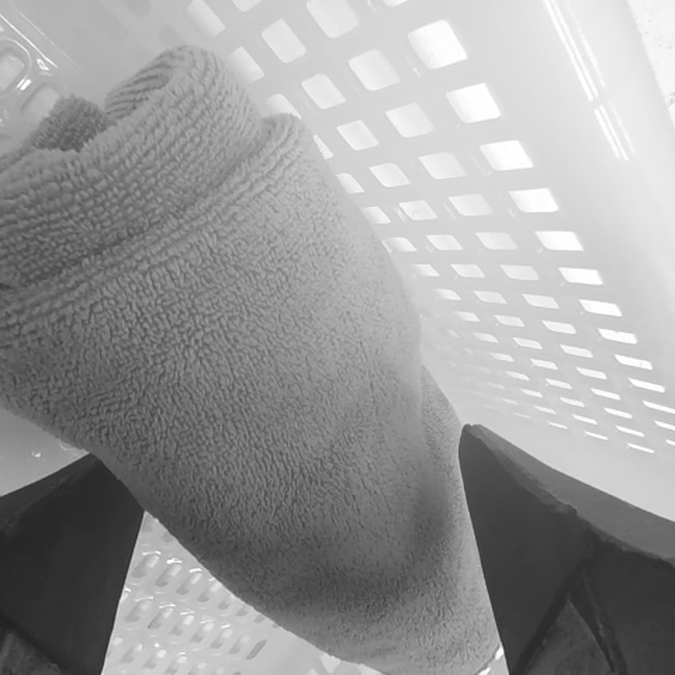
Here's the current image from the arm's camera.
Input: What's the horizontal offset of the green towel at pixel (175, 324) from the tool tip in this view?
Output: left by 1.5cm
